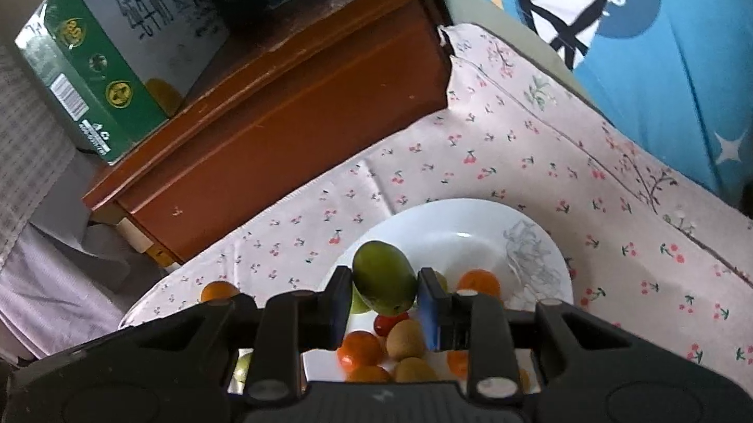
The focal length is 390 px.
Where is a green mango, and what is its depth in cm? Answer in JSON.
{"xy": [386, 278], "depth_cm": 12.8}
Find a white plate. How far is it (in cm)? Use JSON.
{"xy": [470, 235], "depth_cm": 29.9}
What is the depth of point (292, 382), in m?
0.06
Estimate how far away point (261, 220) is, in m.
0.45
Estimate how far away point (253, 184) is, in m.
0.44
